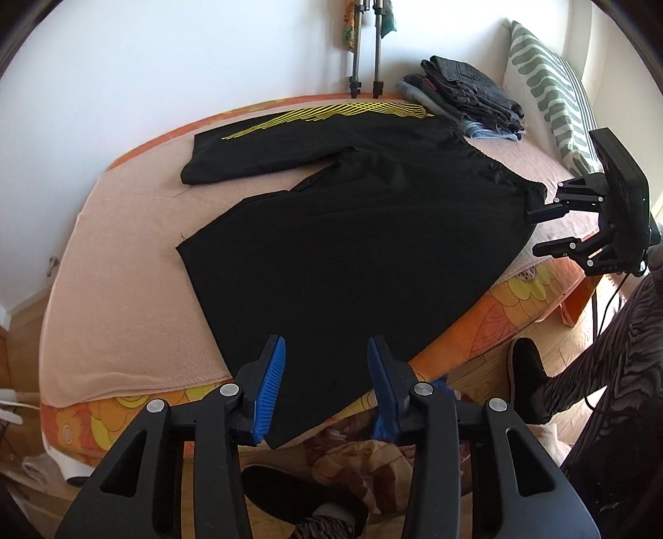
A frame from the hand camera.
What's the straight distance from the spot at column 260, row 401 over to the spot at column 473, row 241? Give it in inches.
It's about 9.3 inches.
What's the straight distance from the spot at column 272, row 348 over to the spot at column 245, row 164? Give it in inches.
It's about 10.9 inches.
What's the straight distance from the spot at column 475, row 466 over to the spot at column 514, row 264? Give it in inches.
It's about 9.1 inches.
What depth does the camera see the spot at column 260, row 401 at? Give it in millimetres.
Looks like 72 millimetres.
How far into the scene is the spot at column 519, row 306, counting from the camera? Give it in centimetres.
The camera is 18.9 centimetres from the spot at column 519, row 306.
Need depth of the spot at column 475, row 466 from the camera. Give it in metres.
Roughly 0.052 metres from the viewpoint.
